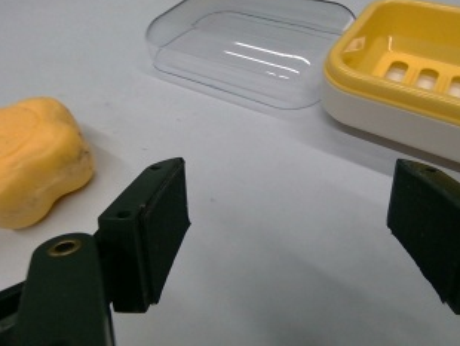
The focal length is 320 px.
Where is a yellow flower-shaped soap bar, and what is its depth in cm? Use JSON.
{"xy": [20, 158], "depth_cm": 13.1}
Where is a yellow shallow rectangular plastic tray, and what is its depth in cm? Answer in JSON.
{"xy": [450, 76], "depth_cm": 18.5}
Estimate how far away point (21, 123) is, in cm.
14.1
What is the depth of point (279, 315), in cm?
11.7
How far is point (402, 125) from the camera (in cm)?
14.6
